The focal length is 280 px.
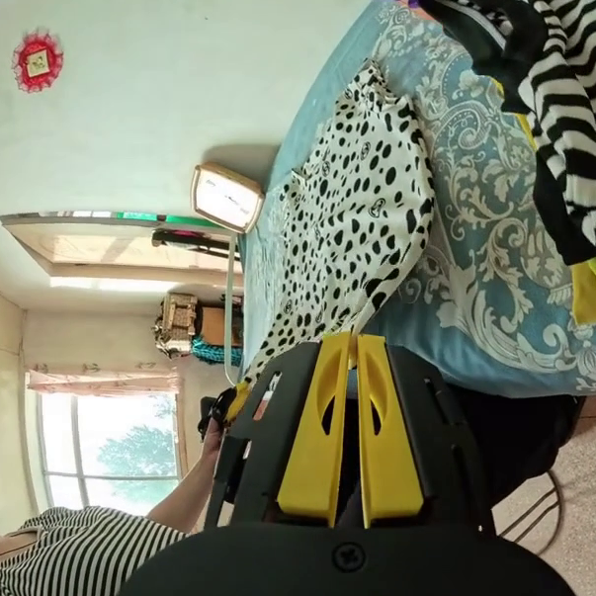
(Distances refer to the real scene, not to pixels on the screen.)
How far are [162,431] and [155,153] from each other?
12.343 feet

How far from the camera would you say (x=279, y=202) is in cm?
123.3

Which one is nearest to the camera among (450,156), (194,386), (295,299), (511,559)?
(511,559)

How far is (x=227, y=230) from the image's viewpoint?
1.969 metres

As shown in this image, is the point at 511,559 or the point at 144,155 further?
the point at 144,155

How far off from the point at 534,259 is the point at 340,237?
0.438 m

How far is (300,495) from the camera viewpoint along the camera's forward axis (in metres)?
0.055

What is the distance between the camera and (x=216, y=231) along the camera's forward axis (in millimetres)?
1983

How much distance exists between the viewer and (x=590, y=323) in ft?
0.470

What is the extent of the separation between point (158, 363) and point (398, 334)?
4074 mm

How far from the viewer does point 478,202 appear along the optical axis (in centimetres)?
27.2

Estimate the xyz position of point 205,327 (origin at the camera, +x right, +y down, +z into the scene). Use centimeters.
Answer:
(-114.4, 33.4, 332.5)

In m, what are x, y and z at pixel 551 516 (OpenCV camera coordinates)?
(0.752, 0.645, 0.420)

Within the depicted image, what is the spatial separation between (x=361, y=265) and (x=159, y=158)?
1.437 m

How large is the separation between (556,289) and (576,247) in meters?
0.099

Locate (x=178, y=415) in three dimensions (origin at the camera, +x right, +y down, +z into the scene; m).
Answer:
(-1.770, 1.594, 3.581)

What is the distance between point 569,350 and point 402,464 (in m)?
0.234

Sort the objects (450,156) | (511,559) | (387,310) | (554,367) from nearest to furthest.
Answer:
(511,559)
(554,367)
(450,156)
(387,310)

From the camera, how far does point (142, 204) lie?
68.88 inches

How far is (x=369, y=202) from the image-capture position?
51.5cm

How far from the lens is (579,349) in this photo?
0.505 ft

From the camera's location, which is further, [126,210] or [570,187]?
[126,210]

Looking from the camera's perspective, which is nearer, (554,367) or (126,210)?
(554,367)
